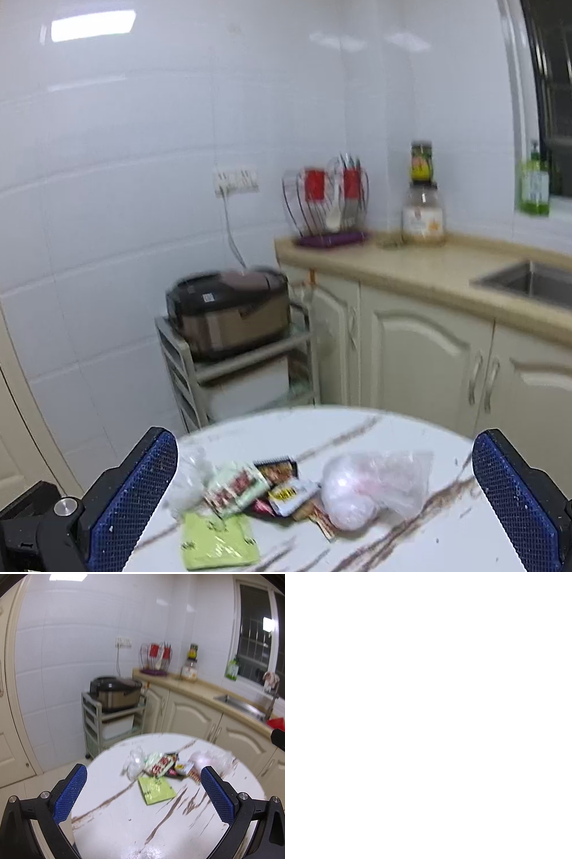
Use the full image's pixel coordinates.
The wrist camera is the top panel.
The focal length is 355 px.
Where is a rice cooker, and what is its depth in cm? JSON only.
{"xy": [228, 312], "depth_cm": 93.1}
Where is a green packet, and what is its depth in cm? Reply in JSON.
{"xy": [217, 543], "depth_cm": 31.2}
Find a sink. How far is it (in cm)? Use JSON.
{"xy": [560, 289], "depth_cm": 89.8}
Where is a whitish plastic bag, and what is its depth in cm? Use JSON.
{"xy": [372, 487], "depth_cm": 36.2}
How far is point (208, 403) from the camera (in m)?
1.011
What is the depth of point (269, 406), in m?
1.136
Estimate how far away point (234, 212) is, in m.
1.156
